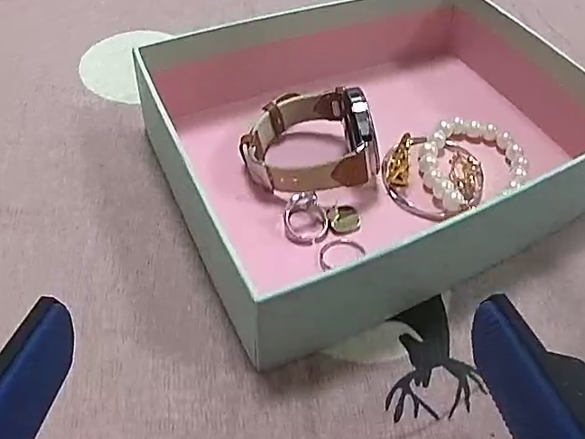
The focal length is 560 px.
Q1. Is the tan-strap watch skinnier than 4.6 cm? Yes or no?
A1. no

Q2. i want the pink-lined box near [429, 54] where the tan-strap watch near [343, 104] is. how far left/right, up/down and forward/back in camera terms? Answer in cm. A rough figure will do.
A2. left by 7 cm; down by 4 cm; back by 8 cm

